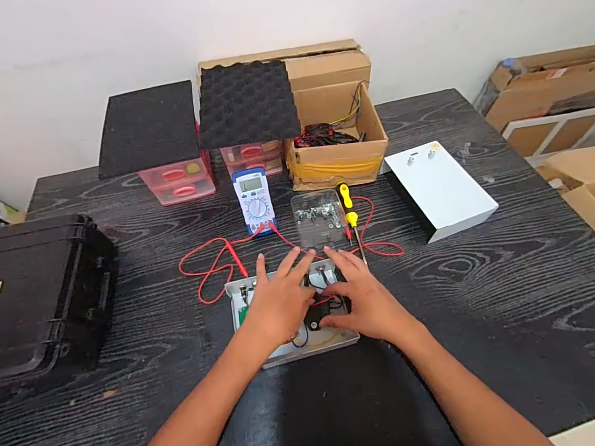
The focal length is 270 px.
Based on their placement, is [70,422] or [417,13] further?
[417,13]

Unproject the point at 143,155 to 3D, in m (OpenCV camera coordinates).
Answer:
(-0.327, -0.144, 0.578)

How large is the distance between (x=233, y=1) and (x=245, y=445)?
1589 mm

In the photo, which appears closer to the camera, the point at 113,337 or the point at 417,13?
the point at 113,337

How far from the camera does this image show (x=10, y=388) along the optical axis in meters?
0.458

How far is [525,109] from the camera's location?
1363 millimetres

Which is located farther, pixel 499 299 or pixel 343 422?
pixel 499 299

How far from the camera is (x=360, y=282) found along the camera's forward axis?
0.448 metres

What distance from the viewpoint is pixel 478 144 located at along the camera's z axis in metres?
0.702

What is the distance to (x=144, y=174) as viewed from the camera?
1.914 ft

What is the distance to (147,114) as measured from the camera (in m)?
0.603

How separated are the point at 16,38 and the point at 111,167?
3.518ft

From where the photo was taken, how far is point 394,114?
766 mm

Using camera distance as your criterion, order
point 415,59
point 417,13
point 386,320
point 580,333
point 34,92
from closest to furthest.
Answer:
1. point 386,320
2. point 580,333
3. point 34,92
4. point 417,13
5. point 415,59

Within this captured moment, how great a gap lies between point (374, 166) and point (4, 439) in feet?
2.660

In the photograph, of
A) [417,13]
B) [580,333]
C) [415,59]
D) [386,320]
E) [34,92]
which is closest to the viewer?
[386,320]

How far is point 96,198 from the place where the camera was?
676 mm

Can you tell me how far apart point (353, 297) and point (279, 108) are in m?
0.394

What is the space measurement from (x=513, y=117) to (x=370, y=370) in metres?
1.557

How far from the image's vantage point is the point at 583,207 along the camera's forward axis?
640mm

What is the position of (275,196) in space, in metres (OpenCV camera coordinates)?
(-0.052, -0.063, 0.651)

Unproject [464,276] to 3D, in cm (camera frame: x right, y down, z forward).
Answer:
(32.9, 10.6, 53.6)

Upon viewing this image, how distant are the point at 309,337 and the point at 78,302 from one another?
1.305 feet
